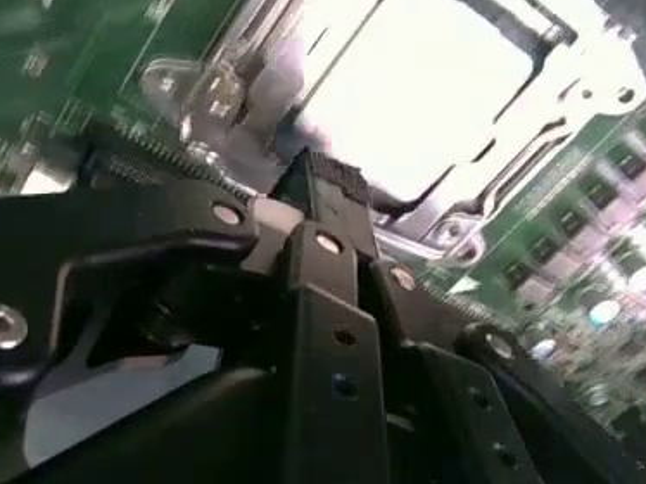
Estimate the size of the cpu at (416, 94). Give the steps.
Physical span ≈ 4.2 cm
Opposite edges: (362, 166), (477, 14)
Apparent span = √((477 - 362)² + (166 - 14)²) = 191 px
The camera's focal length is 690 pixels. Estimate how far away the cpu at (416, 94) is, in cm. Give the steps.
Depth = focal length · physical span / apparent span = 690 · 4.2 / 191 = 15.2 cm
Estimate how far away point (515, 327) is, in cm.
20.9
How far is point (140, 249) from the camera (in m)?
0.096
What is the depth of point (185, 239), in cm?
10.3
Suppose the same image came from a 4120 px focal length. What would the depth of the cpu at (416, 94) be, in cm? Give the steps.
Depth = focal length · physical span / apparent span = 4120 · 4.2 / 191 = 90.6 cm
